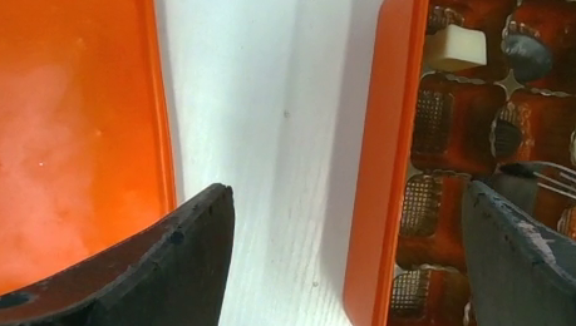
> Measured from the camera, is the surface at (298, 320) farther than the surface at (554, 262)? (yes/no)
yes
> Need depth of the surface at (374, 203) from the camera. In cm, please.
24.2cm
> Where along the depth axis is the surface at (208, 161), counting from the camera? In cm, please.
26.4cm
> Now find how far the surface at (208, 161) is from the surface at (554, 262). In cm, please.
19.6cm
